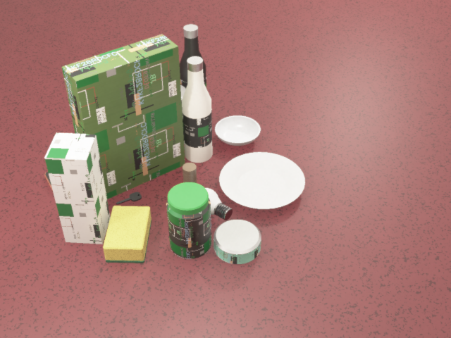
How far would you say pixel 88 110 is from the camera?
42.20 inches

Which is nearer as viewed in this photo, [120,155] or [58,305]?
[58,305]

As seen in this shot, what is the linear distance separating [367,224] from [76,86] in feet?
1.936

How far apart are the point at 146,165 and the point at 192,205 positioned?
24.1 cm

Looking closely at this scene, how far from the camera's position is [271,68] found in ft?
5.223

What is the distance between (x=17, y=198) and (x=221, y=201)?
1.334 feet

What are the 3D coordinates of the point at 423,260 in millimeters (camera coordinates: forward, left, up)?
(1097, -353, -163)

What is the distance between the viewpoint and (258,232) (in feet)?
3.614

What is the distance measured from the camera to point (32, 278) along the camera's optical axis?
106.6 centimetres

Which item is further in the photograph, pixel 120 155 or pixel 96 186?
pixel 120 155

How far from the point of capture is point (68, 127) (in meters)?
1.400

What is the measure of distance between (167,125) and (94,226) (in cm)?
24.8

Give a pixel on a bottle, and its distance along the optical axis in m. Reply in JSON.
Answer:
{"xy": [196, 115], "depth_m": 1.223}

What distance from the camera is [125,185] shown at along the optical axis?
122.6 centimetres

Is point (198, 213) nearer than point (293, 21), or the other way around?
point (198, 213)

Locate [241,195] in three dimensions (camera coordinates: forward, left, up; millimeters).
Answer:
(1216, -31, -52)

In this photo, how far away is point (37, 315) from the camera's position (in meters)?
1.008

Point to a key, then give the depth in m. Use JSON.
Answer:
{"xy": [132, 198], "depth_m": 1.215}

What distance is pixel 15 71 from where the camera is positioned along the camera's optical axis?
5.192 feet
